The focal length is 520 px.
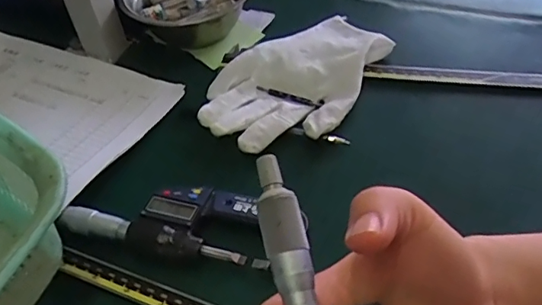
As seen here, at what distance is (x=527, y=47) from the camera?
0.433 m

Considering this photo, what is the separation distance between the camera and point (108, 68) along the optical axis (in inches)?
18.60

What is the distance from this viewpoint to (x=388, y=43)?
0.446 m

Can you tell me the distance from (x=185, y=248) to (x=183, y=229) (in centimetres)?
1.4

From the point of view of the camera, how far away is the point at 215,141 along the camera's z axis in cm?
38.9

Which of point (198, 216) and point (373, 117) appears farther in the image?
point (373, 117)

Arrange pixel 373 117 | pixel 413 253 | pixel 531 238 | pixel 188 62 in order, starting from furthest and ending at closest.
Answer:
pixel 188 62 > pixel 373 117 > pixel 531 238 > pixel 413 253

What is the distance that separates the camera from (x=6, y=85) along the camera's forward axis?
0.459m

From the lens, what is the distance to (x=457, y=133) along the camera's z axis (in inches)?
15.39

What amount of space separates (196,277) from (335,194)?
0.124m

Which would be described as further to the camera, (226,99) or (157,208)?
(226,99)

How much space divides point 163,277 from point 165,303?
16 millimetres

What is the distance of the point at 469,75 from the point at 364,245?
0.944ft

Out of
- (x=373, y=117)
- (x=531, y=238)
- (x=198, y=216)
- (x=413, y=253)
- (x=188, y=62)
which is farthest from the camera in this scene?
(x=188, y=62)

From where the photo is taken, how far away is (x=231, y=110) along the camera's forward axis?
41.2 cm

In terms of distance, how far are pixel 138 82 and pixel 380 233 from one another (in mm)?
322

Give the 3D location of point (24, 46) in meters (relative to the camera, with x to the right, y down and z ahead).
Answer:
(-0.238, -0.102, 0.498)

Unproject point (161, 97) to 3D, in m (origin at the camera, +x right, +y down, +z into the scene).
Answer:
(-0.093, -0.047, 0.442)

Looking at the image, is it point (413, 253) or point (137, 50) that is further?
point (137, 50)

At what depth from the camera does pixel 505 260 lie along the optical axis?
245mm

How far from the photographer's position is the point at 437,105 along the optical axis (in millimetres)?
409

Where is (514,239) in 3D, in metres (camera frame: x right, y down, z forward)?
(0.124, 0.044, 0.260)

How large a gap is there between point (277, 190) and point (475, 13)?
1.190 ft
